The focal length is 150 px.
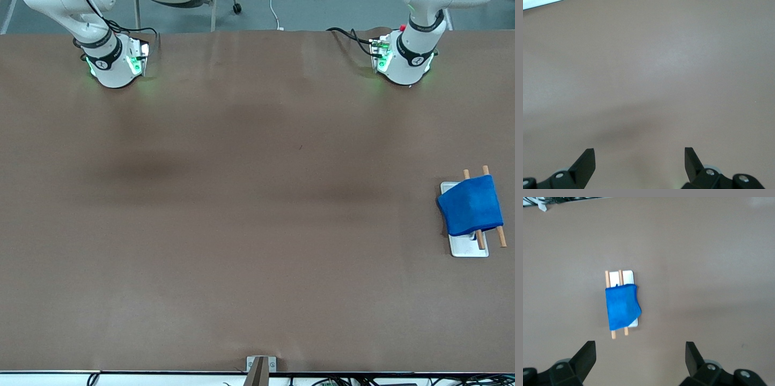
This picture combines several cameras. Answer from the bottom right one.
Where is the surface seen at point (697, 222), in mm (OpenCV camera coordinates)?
(196, -294, 627)

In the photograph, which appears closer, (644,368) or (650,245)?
(650,245)

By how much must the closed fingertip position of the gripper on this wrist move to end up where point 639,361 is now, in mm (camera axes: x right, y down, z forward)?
(-38, 245, 517)

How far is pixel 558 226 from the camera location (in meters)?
0.650

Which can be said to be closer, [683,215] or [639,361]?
[683,215]

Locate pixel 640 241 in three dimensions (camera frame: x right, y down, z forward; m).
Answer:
(-0.042, -0.220, 0.641)

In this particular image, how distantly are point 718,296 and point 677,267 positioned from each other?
216 millimetres

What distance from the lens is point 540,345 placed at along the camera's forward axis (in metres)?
0.693

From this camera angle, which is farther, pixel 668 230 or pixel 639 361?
pixel 639 361

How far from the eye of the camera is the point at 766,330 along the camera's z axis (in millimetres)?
648

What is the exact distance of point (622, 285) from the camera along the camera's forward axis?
1.839 ft

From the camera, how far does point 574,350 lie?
0.689 m

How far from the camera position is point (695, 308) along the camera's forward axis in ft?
2.143

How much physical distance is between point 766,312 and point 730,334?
176 mm

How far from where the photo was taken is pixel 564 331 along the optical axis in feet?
2.246

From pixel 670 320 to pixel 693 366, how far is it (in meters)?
0.546

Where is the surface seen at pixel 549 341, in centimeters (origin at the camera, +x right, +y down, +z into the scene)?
(-46.1, 22.0, 69.0)

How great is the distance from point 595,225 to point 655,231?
0.845 ft

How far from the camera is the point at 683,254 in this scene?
0.639 m

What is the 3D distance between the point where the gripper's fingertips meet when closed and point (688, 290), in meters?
0.520

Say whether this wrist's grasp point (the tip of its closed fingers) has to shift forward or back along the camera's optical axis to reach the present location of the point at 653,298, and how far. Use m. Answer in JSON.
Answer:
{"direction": "forward", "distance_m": 0.494}

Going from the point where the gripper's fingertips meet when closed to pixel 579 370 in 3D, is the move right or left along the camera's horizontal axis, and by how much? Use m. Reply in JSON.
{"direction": "left", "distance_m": 0.045}

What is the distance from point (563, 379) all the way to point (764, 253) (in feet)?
2.556

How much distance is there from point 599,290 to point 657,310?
0.265m

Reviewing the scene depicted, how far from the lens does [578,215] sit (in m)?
0.644
